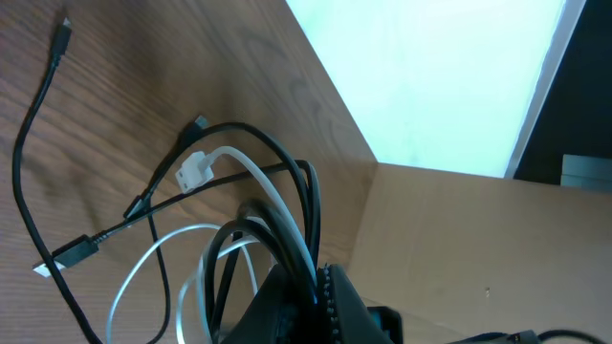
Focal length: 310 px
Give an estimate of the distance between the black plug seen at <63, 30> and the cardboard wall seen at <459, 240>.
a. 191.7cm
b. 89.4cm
b. 89.4cm
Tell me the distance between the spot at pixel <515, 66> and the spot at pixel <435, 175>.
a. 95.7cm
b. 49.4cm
b. 49.4cm
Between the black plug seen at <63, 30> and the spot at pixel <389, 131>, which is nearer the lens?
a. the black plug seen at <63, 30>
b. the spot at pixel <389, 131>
a. the black plug seen at <63, 30>
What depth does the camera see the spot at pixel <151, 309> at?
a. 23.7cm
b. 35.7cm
b. 35.7cm
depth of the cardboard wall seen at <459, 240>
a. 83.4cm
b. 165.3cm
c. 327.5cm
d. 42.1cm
a. 83.4cm
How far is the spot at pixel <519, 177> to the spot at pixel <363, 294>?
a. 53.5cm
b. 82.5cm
a. 53.5cm
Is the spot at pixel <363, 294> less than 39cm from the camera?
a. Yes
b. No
b. No
